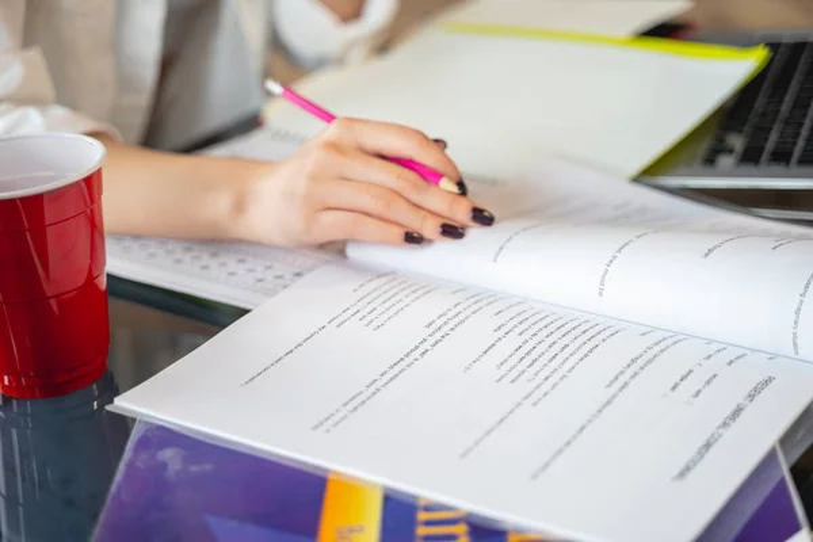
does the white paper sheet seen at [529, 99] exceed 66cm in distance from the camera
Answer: Yes.
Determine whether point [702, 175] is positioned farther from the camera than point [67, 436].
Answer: Yes.
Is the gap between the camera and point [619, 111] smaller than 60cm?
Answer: No.
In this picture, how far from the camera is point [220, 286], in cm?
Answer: About 76.8cm.
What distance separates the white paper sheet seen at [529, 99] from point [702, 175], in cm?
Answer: About 16.8cm.
